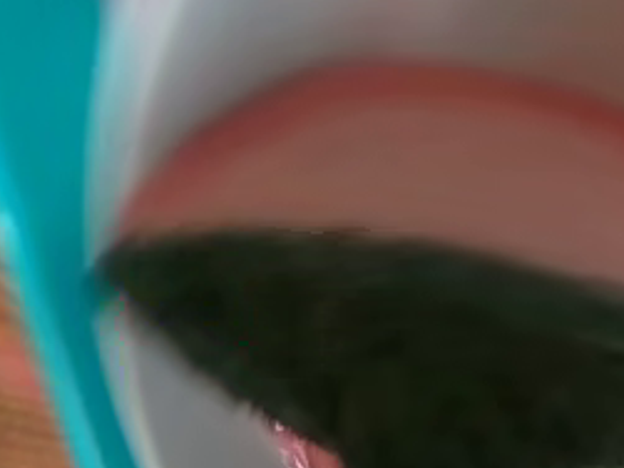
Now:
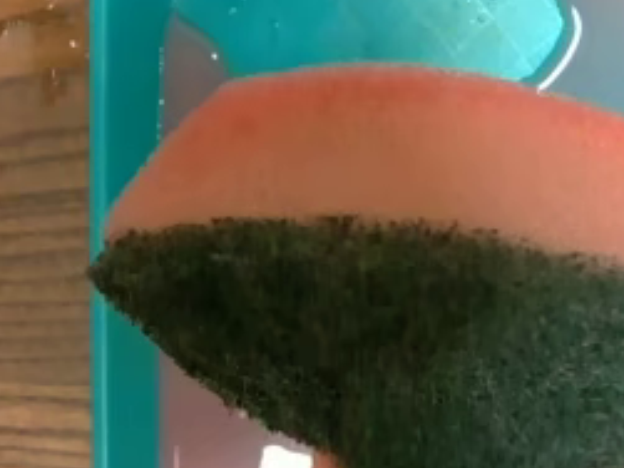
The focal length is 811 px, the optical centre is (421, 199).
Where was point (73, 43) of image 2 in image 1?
out of view
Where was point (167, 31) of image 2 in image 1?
out of view
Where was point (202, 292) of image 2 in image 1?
on the gripper
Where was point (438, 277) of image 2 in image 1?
on the gripper
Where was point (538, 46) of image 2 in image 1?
out of view
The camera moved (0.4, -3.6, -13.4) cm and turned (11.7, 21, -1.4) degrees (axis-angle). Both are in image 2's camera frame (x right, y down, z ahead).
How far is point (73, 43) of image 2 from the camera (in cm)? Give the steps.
In image 1: out of view, so can't triangulate
Depth by eye ≈ 19.0 cm
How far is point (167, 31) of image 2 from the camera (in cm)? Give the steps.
In image 1: out of view, so can't triangulate
Depth by eye ≈ 18.7 cm
